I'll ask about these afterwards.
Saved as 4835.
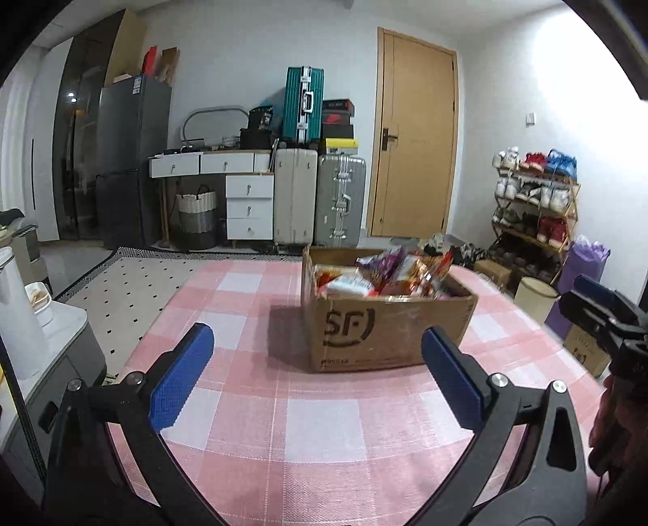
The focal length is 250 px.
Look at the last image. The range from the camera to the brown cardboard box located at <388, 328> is 1.1 ft.
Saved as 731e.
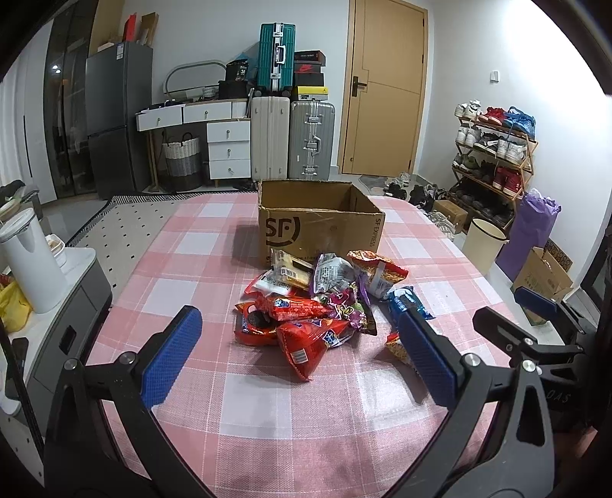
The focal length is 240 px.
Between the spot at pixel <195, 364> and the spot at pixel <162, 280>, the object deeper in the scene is the spot at pixel <162, 280>.
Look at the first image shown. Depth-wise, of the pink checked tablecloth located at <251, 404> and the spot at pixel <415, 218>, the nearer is the pink checked tablecloth located at <251, 404>.
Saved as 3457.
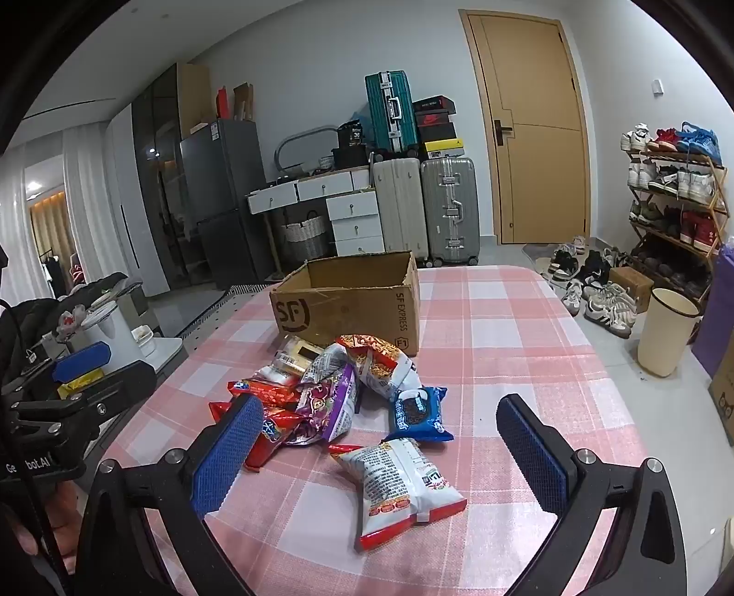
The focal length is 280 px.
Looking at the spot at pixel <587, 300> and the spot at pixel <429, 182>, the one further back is the spot at pixel <429, 182>.
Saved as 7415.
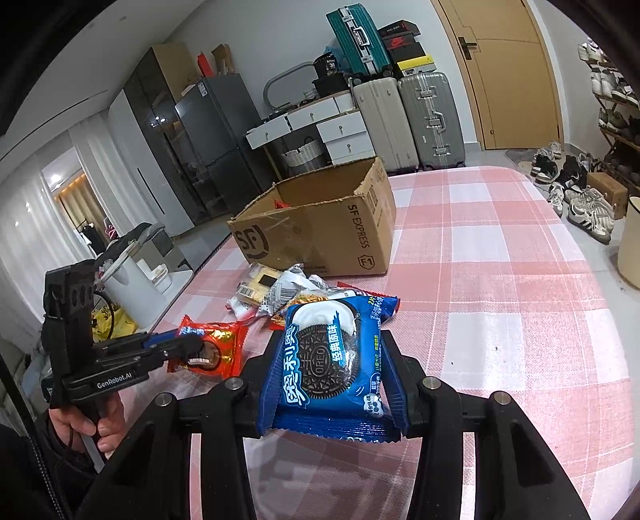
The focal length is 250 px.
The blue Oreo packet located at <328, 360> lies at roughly 0.3 ft from the camera.
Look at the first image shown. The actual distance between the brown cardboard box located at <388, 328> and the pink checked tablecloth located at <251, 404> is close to 0.7 ft.
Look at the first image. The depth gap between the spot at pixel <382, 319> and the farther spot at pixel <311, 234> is 6.8 ft.
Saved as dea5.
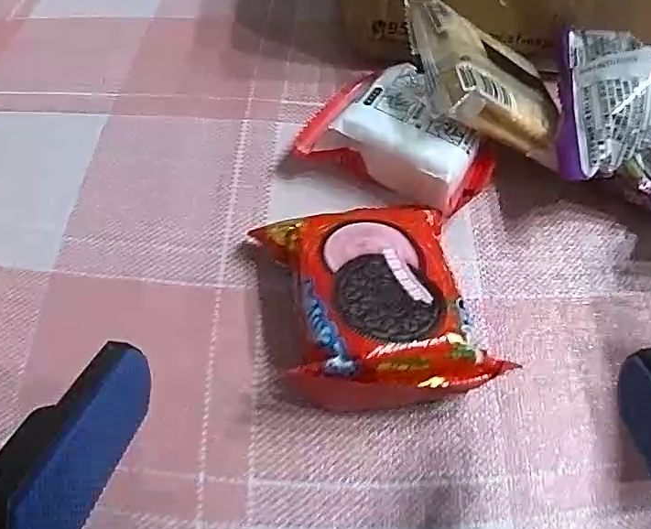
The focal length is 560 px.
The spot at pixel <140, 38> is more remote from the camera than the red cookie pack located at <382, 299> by 0.4 ft.
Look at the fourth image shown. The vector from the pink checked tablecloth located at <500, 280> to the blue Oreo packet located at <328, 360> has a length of 0.8 ft.
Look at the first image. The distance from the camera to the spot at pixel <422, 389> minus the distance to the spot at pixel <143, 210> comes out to -5.2 ft.
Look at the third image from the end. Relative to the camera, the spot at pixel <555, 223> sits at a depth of 7.4 ft.
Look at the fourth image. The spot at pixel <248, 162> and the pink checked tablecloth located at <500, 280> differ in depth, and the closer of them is the pink checked tablecloth located at <500, 280>.
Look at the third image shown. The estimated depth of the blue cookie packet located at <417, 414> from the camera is 0.9 ft.
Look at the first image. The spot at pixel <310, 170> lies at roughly 7.1 ft from the camera.
